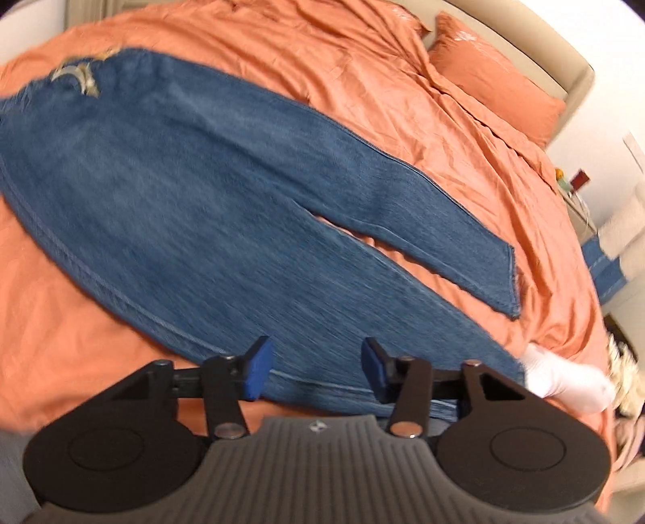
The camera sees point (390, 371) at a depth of 10 cm.
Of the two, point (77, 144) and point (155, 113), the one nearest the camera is point (77, 144).
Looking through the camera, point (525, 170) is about 77 cm away.
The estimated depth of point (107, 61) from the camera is 37 cm.
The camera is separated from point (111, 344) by 21 cm.
